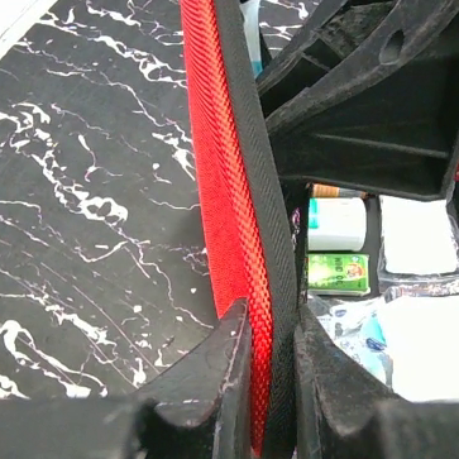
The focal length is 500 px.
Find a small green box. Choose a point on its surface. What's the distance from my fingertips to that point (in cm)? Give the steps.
Where the fingertips would meet: at (274, 314), depth ≈ 14.9 cm
Small green box: at (335, 273), depth ≈ 40.9 cm
Ahead = object depth − fingertip depth = 40.9 − 14.9 = 26.0 cm
Right of the fingertips ≈ 4.7 cm
Down from the fingertips ≈ 0.0 cm
Straight-line distance = √(ahead² + right² + down²) = √(26.0² + 4.7² + 0.0²) = 26.4 cm
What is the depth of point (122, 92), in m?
0.486
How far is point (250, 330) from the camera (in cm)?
11.8
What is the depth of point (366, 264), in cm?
42.1
